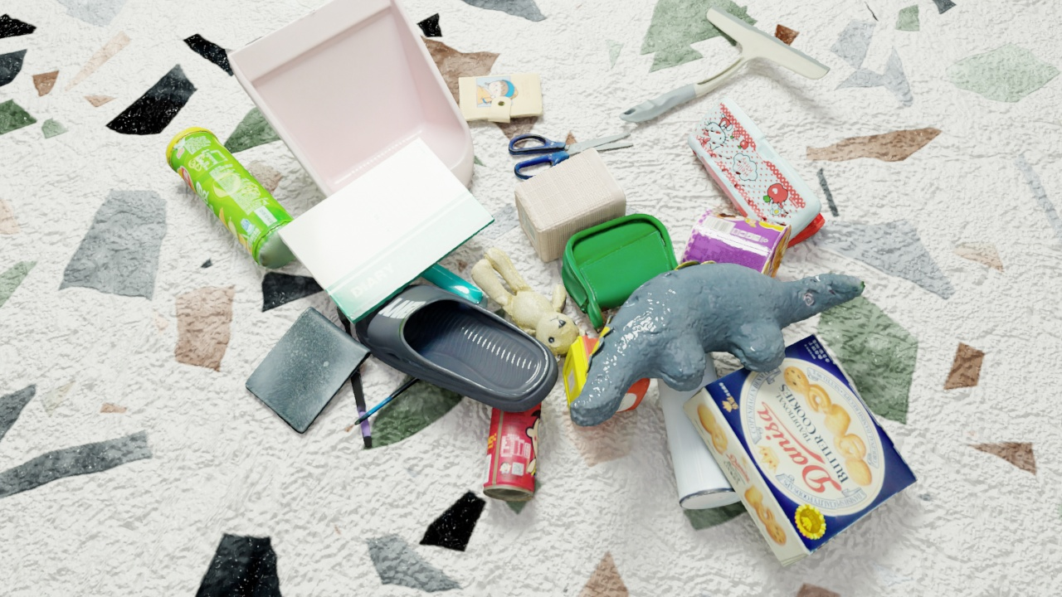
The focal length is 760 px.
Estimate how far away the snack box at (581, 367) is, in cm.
82.5
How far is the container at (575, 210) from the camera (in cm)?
93.1
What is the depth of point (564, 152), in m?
1.01
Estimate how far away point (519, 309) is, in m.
0.85
